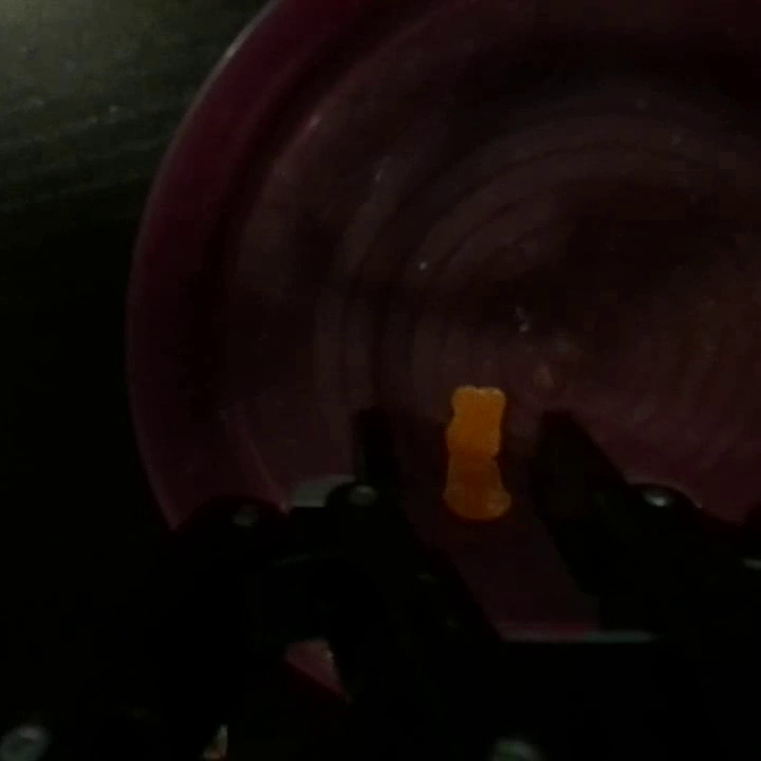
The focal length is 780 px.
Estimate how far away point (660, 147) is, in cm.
15.0
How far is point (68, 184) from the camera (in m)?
0.157
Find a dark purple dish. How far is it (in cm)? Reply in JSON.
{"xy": [186, 263], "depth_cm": 15.1}
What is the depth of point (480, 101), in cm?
14.8
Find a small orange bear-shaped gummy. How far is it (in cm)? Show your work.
Location: (478, 456)
Endpoints: (477, 387), (477, 521)
Size in the image = 521 - 387 = 134 px
True size: about 3.0 cm
Distance = focal length * true size / size in the image = 780 * 3.0 / 134 = 17.5 cm
